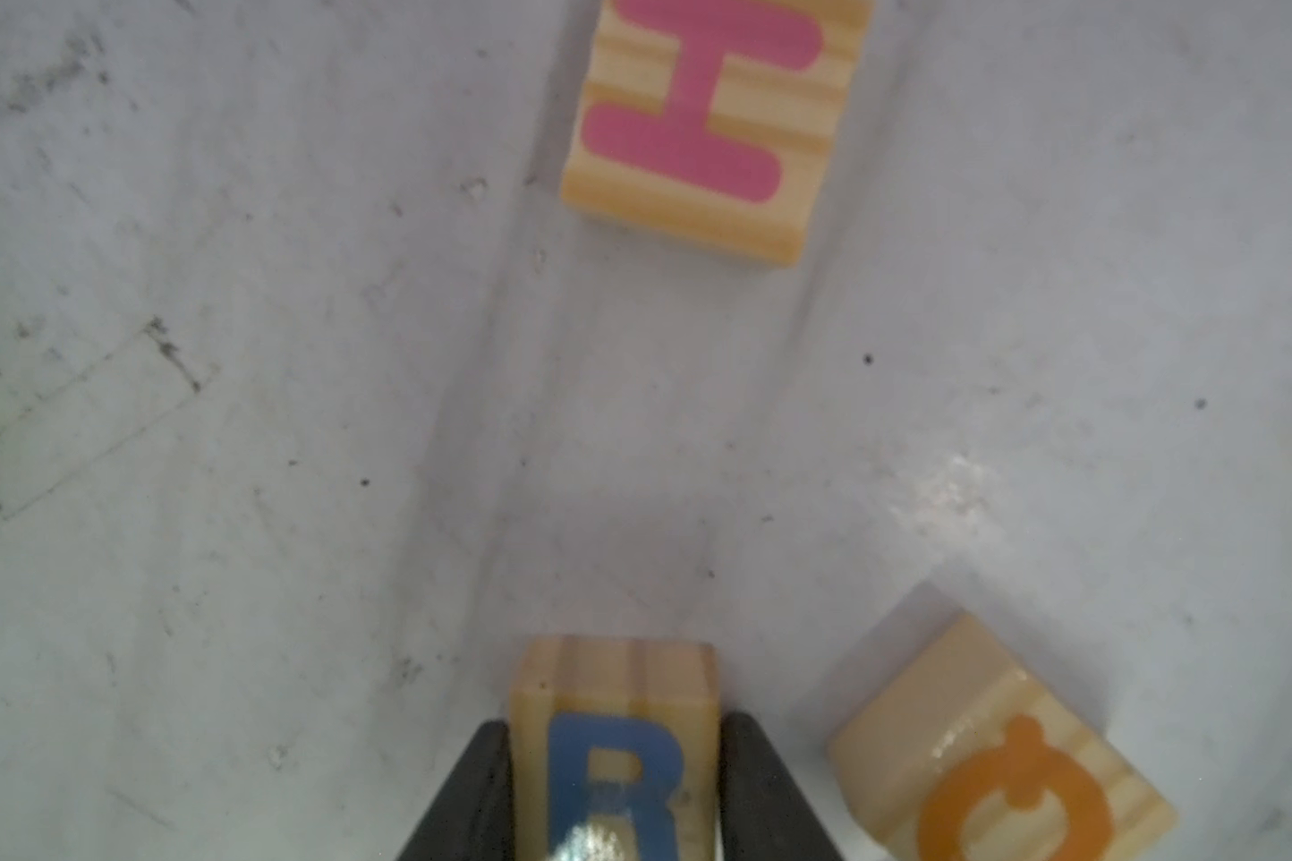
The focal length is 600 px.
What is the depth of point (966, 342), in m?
0.084
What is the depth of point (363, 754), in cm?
10.5
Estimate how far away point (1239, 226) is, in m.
0.079
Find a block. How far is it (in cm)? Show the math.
Location: (726, 45)
Opposite edges: (589, 68), (836, 131)
Apparent size = √((836 − 589)² + (131 − 68)²) = 255 px
Actual size ≈ 3.0 cm
Depth = focal length × actual size / apparent size = 600 × 3.0 / 255 = 7.1 cm
